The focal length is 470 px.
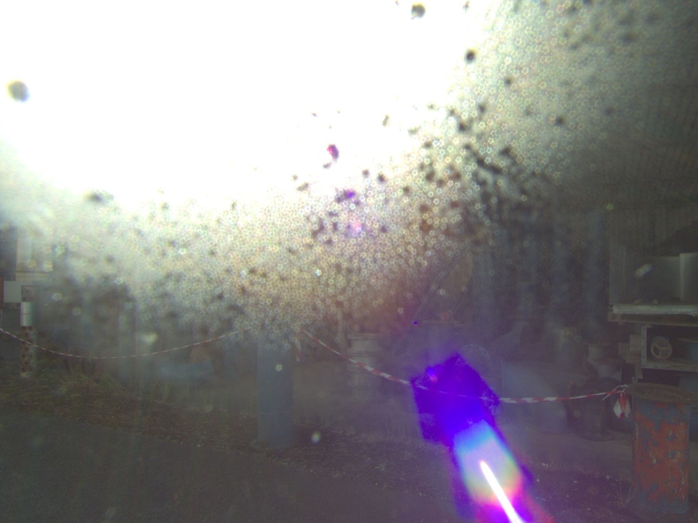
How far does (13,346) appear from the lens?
28.5ft

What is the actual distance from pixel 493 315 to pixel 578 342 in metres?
1.18

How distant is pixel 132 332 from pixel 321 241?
15.4 metres

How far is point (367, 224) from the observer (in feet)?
68.7

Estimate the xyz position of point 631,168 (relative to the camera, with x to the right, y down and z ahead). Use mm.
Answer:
(7877, -2497, 12608)

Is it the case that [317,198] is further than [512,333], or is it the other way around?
[317,198]

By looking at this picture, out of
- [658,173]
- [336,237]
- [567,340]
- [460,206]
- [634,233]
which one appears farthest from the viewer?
[336,237]

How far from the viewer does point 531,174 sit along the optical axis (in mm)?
13798

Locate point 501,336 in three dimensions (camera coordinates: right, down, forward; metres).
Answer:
(2.34, 1.11, 7.05)

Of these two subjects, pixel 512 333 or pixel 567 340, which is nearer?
pixel 567 340

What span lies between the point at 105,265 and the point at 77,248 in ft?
2.52

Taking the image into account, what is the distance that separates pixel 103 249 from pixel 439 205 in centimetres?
1132

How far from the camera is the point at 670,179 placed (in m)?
12.8

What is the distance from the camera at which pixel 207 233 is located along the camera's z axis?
14496mm

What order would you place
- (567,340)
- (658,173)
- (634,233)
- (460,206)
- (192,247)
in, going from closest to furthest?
(567,340) < (192,247) < (658,173) < (634,233) < (460,206)

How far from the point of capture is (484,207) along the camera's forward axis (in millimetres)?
17849

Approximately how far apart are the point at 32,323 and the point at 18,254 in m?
5.21

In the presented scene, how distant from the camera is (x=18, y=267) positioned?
11.5 m

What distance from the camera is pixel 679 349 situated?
4.90 metres

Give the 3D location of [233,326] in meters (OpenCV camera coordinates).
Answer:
(-1.69, 0.92, 7.10)

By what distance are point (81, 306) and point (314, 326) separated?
4.20 m

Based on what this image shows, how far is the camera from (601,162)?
486 inches

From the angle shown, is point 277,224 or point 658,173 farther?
point 277,224
